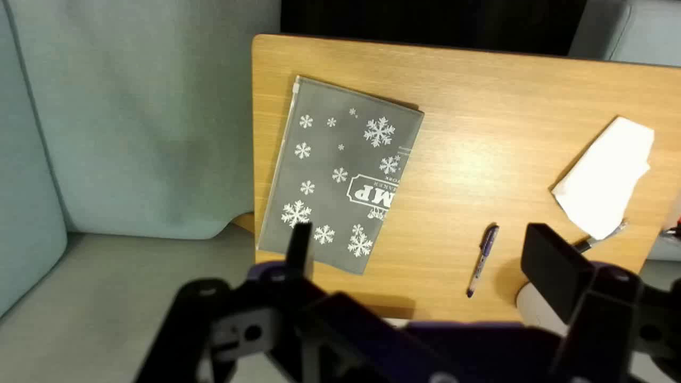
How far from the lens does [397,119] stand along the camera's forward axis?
1.689 feet

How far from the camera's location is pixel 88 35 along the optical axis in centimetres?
68.6

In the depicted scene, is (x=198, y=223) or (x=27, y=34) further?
(x=198, y=223)

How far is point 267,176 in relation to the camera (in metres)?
0.552

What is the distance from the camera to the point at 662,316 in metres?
0.110

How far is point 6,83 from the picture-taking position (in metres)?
0.662

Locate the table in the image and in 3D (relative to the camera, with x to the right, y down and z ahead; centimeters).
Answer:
(479, 101), at (17.9, -12.1, 51.6)

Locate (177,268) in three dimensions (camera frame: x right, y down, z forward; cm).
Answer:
(-37.1, 17.1, 87.6)

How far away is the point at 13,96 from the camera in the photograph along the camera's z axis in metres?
0.678

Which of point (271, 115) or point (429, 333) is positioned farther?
point (271, 115)

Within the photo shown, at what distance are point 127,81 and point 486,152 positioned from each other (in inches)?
25.52

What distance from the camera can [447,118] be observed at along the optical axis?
52.5cm

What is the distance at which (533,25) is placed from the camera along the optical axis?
1072 mm

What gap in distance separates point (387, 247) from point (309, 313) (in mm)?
541

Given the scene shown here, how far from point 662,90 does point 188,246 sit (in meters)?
0.942

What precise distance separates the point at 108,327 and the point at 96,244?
10.22 inches

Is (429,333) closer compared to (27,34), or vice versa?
(429,333)

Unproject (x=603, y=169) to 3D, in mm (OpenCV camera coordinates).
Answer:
(377, -34, 567)
